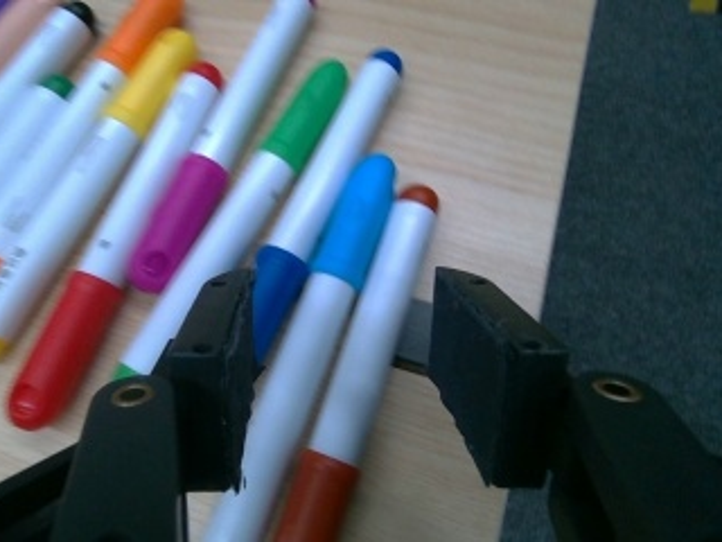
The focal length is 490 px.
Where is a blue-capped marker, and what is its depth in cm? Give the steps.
Position in the image: (283, 405)
Opposite edges: (283, 343), (329, 361)
Size in pixels = sqrt((329 - 283)^2 + (361 - 343)^2) = 49 px
True size: about 1.5 cm
Distance from the camera = focal length * true size / size in pixels = 490 * 1.5 / 49 = 15.0 cm
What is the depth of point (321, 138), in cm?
17.1
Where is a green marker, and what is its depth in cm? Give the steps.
Position in the image: (217, 254)
Opposite edges: (217, 213), (257, 239)
Size in pixels = sqrt((257 - 217)^2 + (239 - 213)^2) = 48 px
True size: about 1.5 cm
Distance from the camera = focal length * true size / size in pixels = 490 * 1.5 / 48 = 15.3 cm
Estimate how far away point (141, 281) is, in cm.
15.3
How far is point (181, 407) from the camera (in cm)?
7.1
